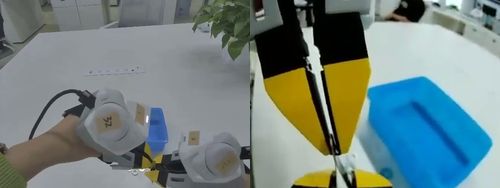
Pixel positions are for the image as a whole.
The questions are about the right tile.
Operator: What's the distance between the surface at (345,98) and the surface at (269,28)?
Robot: I'd say 5 cm.
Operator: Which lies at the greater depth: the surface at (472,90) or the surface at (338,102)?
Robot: The surface at (472,90), by depth.
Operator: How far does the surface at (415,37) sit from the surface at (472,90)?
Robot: I'd say 40 cm.
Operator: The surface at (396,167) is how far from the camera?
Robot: Looks like 19 cm.
